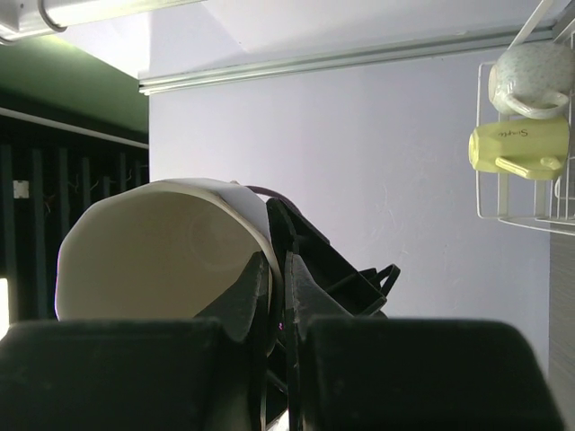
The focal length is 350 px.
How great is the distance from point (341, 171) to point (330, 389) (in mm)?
805

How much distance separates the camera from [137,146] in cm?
248.7

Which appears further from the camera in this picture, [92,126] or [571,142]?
[92,126]

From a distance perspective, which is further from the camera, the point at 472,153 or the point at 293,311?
the point at 472,153

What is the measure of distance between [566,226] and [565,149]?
17.3 centimetres

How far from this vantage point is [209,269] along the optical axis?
0.171 meters

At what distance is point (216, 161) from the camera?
918mm

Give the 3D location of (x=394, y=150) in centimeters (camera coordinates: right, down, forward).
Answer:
(24.8, -15.3, 77.8)

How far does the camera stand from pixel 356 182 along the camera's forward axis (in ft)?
2.652

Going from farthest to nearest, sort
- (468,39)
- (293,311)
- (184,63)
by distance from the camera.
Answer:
(184,63) > (468,39) > (293,311)

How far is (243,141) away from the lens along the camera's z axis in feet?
2.923

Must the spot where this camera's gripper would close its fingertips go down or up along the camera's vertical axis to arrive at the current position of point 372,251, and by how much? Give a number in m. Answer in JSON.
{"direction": "down", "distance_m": 0.056}

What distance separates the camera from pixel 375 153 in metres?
0.791

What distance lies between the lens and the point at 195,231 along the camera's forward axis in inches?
6.54

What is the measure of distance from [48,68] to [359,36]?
1.313m

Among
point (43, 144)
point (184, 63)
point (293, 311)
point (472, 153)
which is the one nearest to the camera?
point (293, 311)

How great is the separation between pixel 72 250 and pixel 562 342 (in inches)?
29.53

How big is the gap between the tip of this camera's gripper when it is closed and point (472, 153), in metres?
0.512

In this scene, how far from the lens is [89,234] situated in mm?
132

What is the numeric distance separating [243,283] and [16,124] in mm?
2101

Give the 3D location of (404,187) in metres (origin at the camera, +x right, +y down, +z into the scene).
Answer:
(0.269, -0.071, 0.775)

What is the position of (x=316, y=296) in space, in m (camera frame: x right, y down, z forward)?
(0.009, 0.021, 0.095)

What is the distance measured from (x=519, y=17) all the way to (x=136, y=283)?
2.617 feet

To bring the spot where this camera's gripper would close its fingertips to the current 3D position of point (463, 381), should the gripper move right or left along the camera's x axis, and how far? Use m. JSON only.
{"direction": "right", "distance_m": 0.018}

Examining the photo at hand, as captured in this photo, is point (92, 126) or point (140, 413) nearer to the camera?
point (140, 413)

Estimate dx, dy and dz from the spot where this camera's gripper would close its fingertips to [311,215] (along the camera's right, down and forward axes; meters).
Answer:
(0.071, -0.028, 0.695)

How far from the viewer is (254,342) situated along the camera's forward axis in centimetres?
7.4
